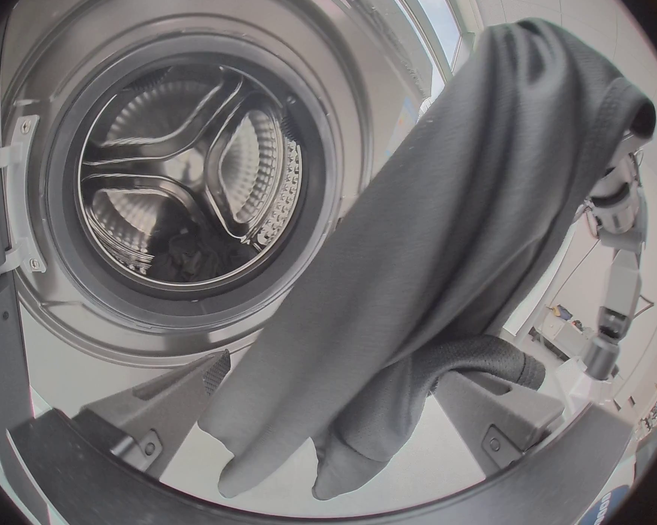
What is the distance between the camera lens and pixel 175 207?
1.144ft

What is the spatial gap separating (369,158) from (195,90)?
378mm

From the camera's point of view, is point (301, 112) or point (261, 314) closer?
point (301, 112)

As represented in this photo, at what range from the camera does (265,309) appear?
288mm

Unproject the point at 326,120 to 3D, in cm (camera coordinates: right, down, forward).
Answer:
(0.0, -16.3, 19.1)

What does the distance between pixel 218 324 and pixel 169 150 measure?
0.347 metres

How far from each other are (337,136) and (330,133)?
0.018 m

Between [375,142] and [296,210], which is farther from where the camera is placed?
[296,210]

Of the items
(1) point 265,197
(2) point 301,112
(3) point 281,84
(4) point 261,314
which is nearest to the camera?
(3) point 281,84

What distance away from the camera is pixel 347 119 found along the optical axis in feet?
0.694

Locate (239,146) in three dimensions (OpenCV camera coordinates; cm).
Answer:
(-20.6, -27.4, 38.6)

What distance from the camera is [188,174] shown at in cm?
32.9

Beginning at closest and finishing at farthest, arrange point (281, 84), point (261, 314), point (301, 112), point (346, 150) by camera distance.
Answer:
point (281, 84)
point (301, 112)
point (346, 150)
point (261, 314)

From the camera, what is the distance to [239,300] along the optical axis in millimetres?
265

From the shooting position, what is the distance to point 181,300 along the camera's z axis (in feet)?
0.769

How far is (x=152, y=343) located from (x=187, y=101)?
0.435 m

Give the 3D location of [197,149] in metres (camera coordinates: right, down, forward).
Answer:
(-0.268, -0.232, 0.311)

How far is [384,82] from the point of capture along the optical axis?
203mm

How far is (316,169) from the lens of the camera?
0.245m

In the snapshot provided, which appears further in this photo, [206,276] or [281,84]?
[206,276]

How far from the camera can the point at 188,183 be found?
13.37 inches

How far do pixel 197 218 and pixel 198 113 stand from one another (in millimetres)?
236
